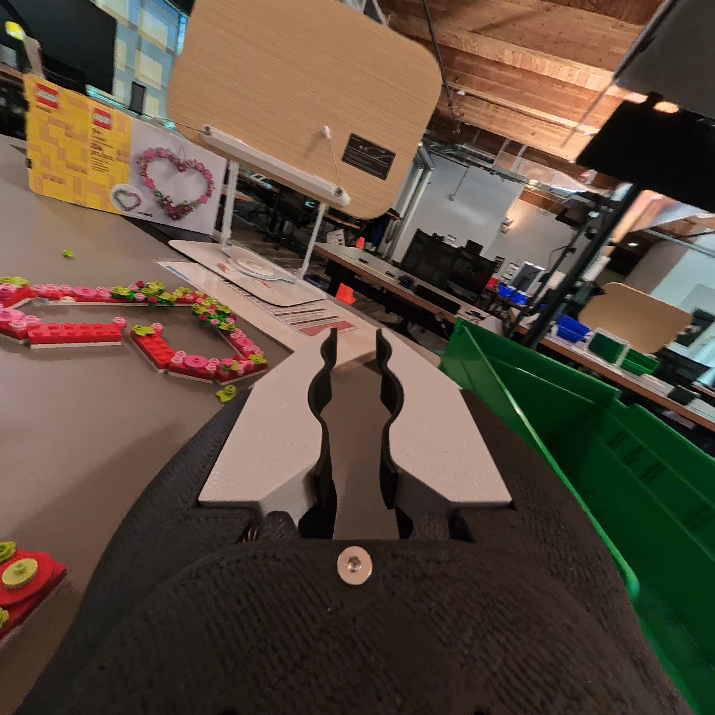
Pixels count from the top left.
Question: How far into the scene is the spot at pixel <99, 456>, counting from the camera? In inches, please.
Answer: 6.3

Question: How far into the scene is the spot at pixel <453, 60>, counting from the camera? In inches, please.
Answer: 174.1

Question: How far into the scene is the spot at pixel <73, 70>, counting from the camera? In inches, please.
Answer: 101.9

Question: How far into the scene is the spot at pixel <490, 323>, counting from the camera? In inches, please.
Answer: 72.1

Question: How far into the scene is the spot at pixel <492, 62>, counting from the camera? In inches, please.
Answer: 168.0

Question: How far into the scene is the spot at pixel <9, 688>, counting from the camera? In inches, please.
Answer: 3.6

